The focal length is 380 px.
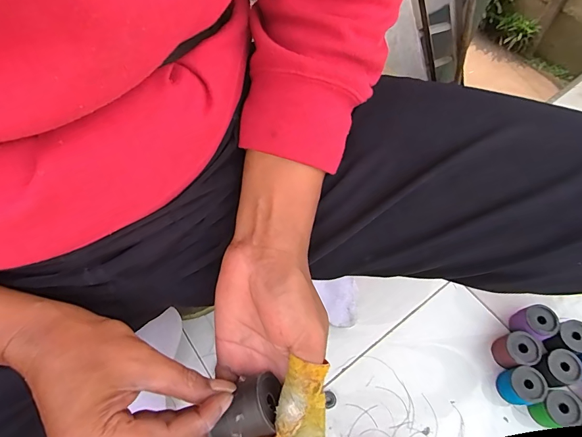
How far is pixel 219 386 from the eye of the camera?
0.916 ft

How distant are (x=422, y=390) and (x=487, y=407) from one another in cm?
9.2

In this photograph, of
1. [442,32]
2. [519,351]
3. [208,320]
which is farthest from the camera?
[442,32]

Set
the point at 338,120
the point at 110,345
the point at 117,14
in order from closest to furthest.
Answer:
the point at 117,14 → the point at 110,345 → the point at 338,120

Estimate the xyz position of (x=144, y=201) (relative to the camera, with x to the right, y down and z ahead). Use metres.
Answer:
(-0.095, -0.011, 0.245)

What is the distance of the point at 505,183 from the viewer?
0.291 metres

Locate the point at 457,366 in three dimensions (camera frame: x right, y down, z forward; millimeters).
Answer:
(245, 218, 556)

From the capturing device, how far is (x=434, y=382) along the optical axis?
54.2 cm

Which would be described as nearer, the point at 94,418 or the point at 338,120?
the point at 94,418

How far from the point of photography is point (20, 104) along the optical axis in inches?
6.39

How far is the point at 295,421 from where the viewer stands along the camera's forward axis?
269mm

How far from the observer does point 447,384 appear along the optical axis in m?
0.541

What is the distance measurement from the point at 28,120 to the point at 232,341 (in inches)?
8.23

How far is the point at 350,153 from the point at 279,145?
68 millimetres

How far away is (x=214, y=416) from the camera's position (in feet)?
0.847

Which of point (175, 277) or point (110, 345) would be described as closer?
point (110, 345)

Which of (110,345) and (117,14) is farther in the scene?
(110,345)

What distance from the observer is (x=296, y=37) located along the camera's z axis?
0.280 metres

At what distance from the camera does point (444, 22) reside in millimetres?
1919

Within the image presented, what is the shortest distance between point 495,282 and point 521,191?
0.290ft

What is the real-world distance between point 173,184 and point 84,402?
0.146 metres

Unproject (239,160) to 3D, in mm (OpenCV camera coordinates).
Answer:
(-43, -48, 311)

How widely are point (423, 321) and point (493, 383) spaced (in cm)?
12.3
